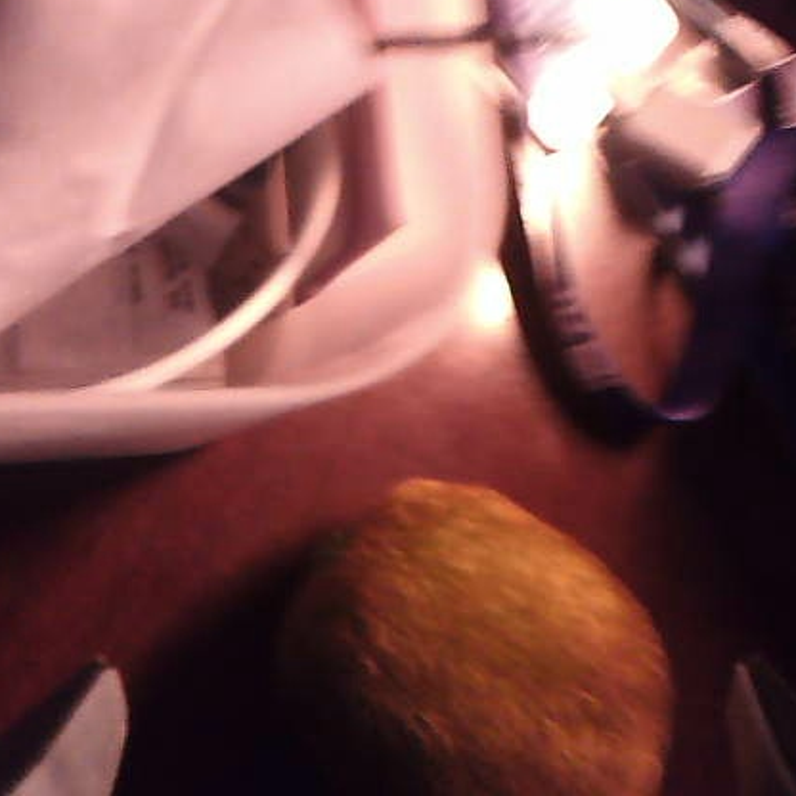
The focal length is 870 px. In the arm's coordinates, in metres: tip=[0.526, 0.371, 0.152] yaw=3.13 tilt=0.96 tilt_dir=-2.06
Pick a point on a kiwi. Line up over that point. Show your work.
Kiwi: pixel (467, 653)
Where the gripper would land: (266, 636)
Gap right in the image: about 0.021 m
Gap up in the image: about -0.001 m
Image right, in the arm's axes = (cos(yaw), sin(yaw)) = (cos(3.13), sin(3.13)) = (-1.000, 0.012)
Image up, in the arm's axes = (-sin(yaw), cos(yaw)) = (-0.012, -1.000)
Move = gap right * image right + gap up * image up = 0.021 * (-1.000, 0.012) + (-0.001) * (-0.012, -1.000) = (-0.021, 0.001) m
Target = tip + move = (0.526, 0.371) + (-0.021, 0.001) = (0.505, 0.372) m
Length of the move = sqrt((-0.021)^2 + 0.001^2) = 0.021 m
Lined up to begin with (within 0.02 m)? 0.021 >= 0.02, so no
